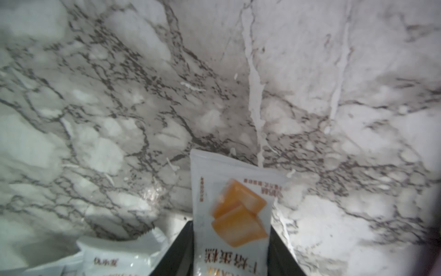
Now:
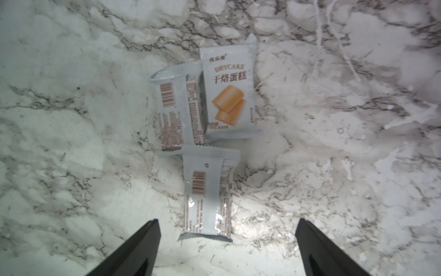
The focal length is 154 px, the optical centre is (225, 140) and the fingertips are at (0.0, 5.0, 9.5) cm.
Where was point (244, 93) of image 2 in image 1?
out of view
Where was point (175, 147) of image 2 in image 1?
out of view
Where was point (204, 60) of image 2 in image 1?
[85, 260]
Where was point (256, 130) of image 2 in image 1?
out of view
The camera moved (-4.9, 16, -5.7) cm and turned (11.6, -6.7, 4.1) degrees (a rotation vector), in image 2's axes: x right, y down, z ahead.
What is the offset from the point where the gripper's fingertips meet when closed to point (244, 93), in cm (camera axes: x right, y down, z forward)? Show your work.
Same point in image 1: out of view, so can't triangulate
Depth: about 13.6 cm
Right of the camera: about 1.7 cm
Down from the camera: about -3.9 cm
From the fingertips = (right, down, depth) - fingertips = (1.7, -3.9, 13.6) - (0.0, 5.0, 9.5) = (1.7, -8.9, 4.1) cm
Between the fingers? no
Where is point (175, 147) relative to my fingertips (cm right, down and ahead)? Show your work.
Same point in image 1: out of view, so can't triangulate
Depth: about 14.0 cm
Right of the camera = (x - centre x) * depth / focal length = (175 - 225) * 14.0 / 154 = -4.5 cm
Down from the camera = (y - centre y) * depth / focal length = (147 - 140) * 14.0 / 154 = 0.6 cm
From the fingertips = (right, down, depth) - fingertips = (-4.5, 0.6, 14.0) - (0.0, 5.0, 9.5) = (-4.5, -4.4, 4.5) cm
Between the fingers? no
